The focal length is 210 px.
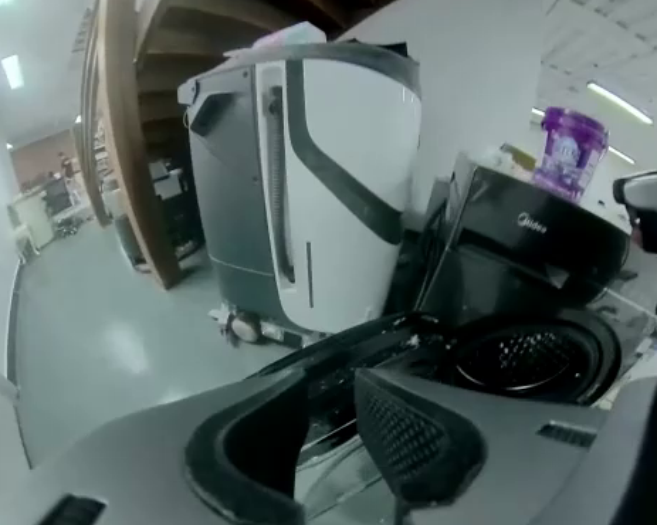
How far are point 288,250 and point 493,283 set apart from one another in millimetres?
481

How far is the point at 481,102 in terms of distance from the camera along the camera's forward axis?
41.15 inches

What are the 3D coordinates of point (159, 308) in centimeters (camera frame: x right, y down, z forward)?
(-98.4, 26.6, 104.2)

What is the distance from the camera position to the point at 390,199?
1.649ft

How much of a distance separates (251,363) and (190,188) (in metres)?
1.284

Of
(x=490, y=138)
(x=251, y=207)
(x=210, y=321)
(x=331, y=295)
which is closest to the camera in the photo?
(x=251, y=207)

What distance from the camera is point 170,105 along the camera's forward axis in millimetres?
983

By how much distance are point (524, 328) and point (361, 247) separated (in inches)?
15.84

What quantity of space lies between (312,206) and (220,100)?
1.166 ft

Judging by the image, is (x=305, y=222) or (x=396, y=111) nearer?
(x=396, y=111)

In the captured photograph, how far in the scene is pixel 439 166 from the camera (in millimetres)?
1351

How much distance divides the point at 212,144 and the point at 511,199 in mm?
657

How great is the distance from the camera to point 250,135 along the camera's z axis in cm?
44.7

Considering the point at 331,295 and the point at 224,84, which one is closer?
the point at 224,84

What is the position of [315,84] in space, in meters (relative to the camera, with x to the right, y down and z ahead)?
(-0.027, -0.367, 0.366)

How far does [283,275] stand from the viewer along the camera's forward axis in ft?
2.097

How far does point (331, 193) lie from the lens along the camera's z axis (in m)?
0.483

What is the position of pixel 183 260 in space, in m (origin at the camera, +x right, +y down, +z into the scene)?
(-1.055, -0.018, 1.389)

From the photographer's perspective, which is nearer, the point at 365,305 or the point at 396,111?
the point at 396,111

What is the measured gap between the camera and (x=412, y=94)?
1.263 feet

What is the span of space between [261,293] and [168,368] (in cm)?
63.7

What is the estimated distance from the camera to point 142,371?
29.25 inches

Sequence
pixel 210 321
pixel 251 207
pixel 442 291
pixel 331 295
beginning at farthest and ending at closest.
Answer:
pixel 210 321, pixel 331 295, pixel 251 207, pixel 442 291
